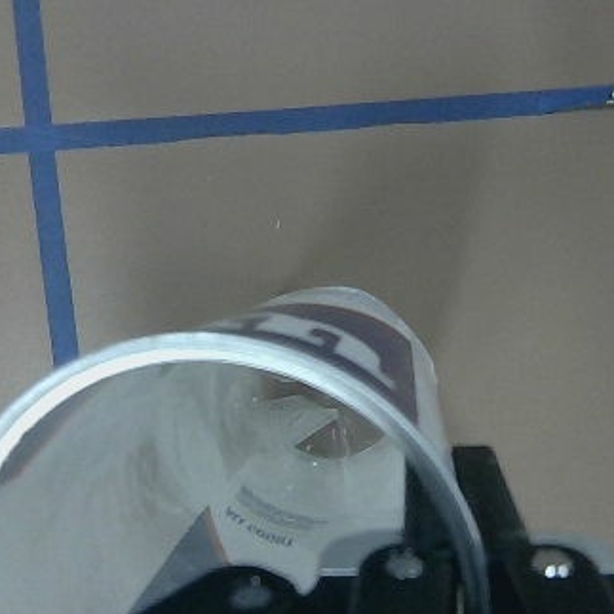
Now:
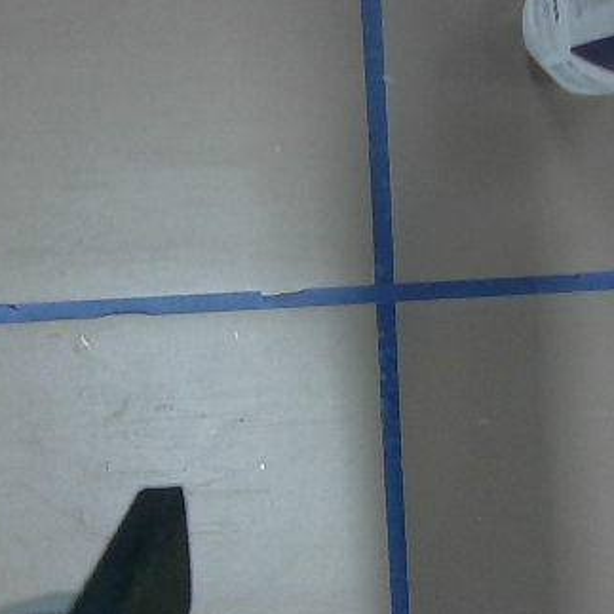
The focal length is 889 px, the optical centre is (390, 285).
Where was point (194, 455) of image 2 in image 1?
out of view
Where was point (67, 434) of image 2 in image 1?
out of view
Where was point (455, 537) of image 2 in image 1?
out of view
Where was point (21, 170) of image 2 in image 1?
out of view
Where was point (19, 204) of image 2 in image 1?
out of view
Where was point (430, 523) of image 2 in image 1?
out of view
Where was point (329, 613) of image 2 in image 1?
out of view
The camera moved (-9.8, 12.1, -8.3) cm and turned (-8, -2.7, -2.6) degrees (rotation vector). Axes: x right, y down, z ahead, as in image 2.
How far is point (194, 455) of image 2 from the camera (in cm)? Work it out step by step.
Same point in image 1: out of view, so can't triangulate
Depth by eye ≈ 46.8 cm
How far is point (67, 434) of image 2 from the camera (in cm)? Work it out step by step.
Same point in image 1: out of view, so can't triangulate
Depth by eye ≈ 46.2 cm
